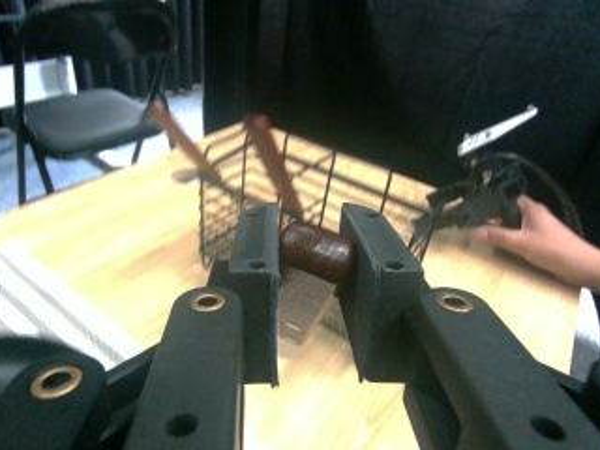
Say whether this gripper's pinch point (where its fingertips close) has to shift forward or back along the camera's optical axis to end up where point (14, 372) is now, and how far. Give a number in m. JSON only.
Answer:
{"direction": "forward", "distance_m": 0.184}

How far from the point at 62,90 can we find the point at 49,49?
1.051m

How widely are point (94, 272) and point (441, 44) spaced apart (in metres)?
1.268

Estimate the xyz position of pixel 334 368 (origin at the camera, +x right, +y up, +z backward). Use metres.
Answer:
(0.030, -0.126, -0.361)

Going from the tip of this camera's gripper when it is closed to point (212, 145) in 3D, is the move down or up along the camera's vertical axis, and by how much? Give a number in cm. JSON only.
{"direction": "up", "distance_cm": 14.6}

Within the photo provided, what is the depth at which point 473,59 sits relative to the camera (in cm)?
127.0

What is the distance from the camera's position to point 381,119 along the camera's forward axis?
1512 millimetres

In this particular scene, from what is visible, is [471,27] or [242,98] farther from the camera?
[242,98]

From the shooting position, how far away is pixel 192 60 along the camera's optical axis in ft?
8.982

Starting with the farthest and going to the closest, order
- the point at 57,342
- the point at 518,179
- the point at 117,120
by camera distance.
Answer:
1. the point at 117,120
2. the point at 518,179
3. the point at 57,342

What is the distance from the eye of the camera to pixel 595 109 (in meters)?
1.139

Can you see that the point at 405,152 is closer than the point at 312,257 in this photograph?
No

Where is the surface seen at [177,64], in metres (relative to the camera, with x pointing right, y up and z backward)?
(-0.818, 1.066, -2.647)

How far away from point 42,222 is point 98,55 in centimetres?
70.3

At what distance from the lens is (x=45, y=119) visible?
112.2 centimetres

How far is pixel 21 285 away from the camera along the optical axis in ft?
1.267

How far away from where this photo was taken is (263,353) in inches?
3.14

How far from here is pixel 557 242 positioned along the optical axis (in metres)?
0.487

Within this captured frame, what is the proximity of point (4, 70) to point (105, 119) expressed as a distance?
103.4cm

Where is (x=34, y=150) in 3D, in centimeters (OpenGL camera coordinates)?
(-69.2, 19.3, -100.8)

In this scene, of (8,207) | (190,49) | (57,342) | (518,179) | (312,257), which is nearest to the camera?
(312,257)

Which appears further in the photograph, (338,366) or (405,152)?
(405,152)

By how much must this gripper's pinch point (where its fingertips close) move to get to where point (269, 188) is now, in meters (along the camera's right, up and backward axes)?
(-0.048, 0.062, -0.489)

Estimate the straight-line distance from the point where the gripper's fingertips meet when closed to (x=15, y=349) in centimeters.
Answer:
30.8

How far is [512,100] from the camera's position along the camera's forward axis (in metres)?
1.245

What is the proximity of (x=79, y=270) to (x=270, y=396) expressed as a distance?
0.803 feet

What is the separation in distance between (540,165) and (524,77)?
26.2cm
